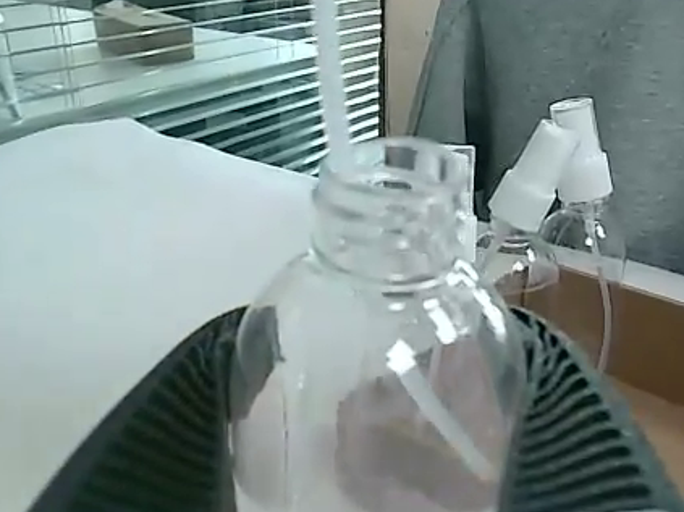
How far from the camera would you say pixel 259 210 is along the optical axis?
0.559 meters

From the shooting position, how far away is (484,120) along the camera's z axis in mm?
556

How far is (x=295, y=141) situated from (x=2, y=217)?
594 millimetres

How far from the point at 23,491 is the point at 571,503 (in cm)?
28.7

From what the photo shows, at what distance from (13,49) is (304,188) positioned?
369 millimetres

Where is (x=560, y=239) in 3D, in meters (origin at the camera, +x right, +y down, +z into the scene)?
(0.093, -0.007, 0.304)

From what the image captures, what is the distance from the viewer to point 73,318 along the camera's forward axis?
43.1 centimetres

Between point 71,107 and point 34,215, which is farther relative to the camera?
point 71,107

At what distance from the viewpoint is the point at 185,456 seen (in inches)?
3.82

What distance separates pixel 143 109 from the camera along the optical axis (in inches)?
35.16

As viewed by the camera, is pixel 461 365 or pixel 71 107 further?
pixel 71 107

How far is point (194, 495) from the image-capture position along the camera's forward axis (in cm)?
9.1

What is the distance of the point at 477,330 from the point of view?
0.346 ft

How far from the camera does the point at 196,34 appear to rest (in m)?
0.935

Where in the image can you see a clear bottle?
[384, 360]

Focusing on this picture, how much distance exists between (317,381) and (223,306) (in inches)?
13.39

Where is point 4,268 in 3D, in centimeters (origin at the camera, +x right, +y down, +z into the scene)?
(-21.4, 0.8, 48.6)
